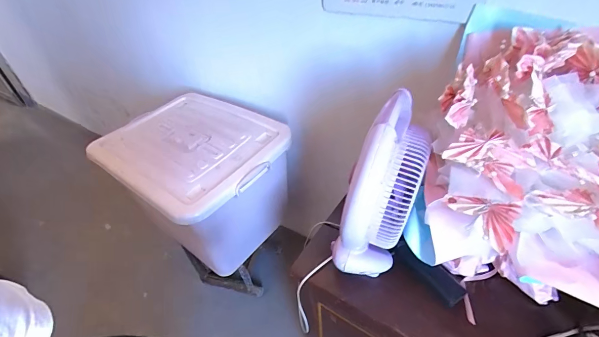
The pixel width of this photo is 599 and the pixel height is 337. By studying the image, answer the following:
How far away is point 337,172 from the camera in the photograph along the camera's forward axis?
115.2cm

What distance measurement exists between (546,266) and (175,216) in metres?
0.752

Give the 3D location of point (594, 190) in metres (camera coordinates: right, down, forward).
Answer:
(0.422, 0.031, 0.443)

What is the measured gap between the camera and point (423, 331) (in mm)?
612

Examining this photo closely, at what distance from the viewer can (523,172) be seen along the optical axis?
468 mm

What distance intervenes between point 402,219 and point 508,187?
17.1 centimetres

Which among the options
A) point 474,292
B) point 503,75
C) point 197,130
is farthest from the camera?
point 197,130

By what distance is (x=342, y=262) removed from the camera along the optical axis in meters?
0.650

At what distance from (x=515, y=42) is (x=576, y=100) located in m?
0.171

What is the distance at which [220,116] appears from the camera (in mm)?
1044

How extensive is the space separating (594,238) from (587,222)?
0.068 feet

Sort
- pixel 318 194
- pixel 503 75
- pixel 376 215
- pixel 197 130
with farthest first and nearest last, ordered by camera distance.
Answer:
1. pixel 318 194
2. pixel 197 130
3. pixel 376 215
4. pixel 503 75

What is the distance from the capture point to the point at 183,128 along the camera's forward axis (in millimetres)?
1019

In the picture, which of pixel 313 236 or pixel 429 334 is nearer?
pixel 429 334

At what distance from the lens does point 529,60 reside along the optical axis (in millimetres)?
490

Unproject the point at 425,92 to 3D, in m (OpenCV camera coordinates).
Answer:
(0.356, -0.216, 0.877)

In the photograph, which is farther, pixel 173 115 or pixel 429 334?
pixel 173 115

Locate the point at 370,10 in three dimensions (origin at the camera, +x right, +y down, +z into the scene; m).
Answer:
(0.178, -0.396, 0.779)

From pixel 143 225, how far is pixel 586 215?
1973 mm

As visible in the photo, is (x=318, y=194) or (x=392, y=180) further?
(x=318, y=194)

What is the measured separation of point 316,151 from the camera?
1061 millimetres

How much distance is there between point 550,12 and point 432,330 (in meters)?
0.699

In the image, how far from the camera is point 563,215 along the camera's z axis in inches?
16.89
